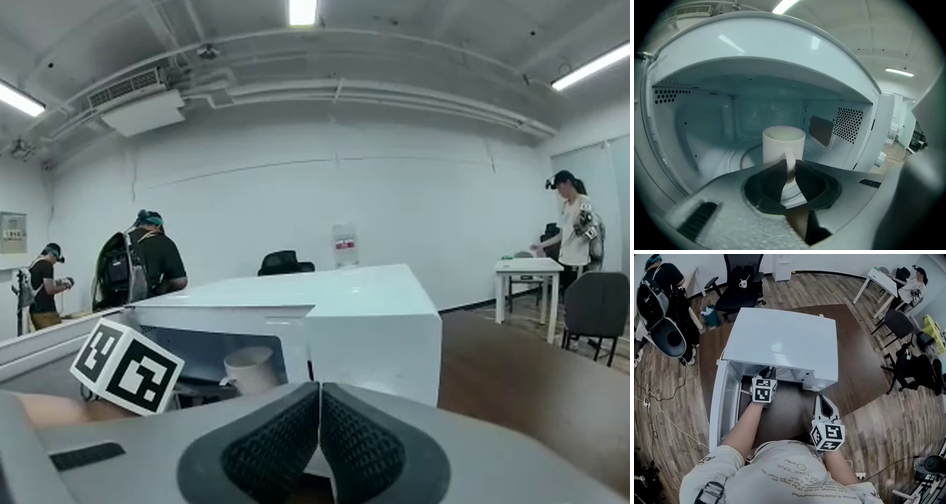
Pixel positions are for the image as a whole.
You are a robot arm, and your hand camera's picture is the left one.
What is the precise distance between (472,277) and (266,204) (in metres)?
2.905

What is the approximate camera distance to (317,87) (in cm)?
205.7

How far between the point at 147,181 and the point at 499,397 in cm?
350.1

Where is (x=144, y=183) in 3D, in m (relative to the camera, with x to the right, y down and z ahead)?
(-2.171, -0.917, 2.430)

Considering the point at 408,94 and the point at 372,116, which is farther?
the point at 372,116

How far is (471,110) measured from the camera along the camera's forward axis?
7.585 ft

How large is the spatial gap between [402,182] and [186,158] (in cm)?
266.4

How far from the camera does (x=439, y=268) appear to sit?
2.631m

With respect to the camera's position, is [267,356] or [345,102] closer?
[267,356]

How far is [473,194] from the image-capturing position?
2.698 metres

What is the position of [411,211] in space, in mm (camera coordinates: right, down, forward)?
(1186, -520, 2617)

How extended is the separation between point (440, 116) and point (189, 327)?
3.750m

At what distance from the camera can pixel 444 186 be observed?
104.90 inches

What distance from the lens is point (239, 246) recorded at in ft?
8.151

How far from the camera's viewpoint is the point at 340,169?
257.6cm

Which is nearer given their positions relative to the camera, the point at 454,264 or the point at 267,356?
the point at 267,356

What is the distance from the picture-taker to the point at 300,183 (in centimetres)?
254.3

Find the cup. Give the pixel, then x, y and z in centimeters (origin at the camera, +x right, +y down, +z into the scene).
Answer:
[249,370], at (-9.9, 17.3, 29.4)
